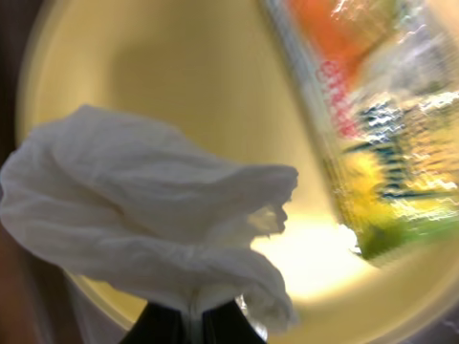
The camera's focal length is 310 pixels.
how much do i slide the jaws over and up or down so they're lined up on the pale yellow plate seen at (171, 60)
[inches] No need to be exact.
Left: 0 inches, up: 2 inches.
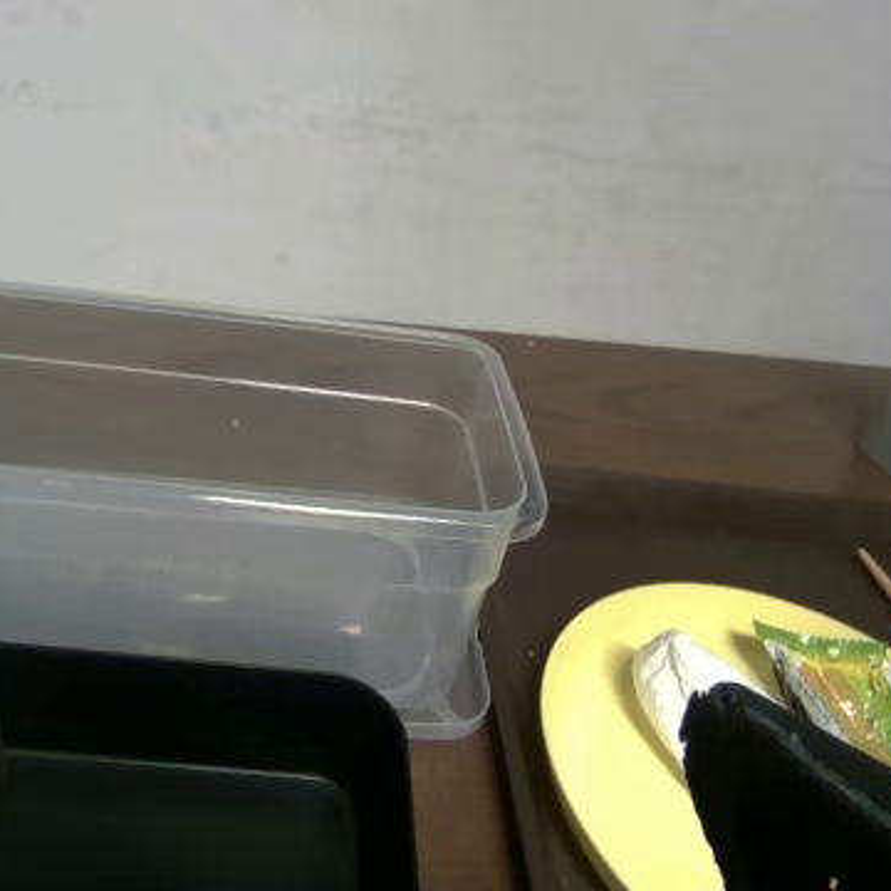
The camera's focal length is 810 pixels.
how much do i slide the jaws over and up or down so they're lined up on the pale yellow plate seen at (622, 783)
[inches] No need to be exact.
Right: 4 inches, down: 6 inches.
